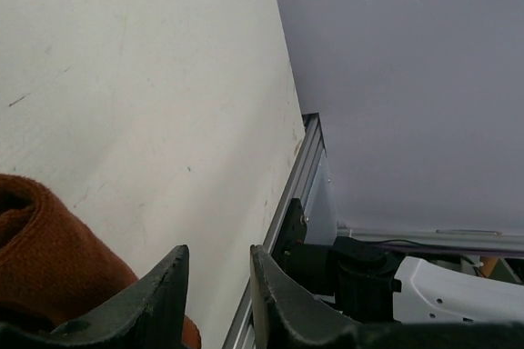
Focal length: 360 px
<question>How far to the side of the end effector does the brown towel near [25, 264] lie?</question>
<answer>0.059m left.</answer>
